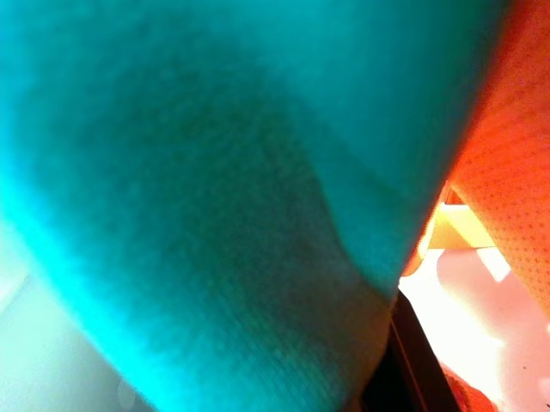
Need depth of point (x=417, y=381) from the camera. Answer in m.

It's 0.061 m away.

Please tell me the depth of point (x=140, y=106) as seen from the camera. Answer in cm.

Estimated at 4.5 cm.

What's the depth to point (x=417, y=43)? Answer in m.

It's roughly 0.050 m from the lens.

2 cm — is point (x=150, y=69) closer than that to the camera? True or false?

False.

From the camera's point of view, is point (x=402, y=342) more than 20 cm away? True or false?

False.

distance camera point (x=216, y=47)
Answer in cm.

That's 4.6 cm.

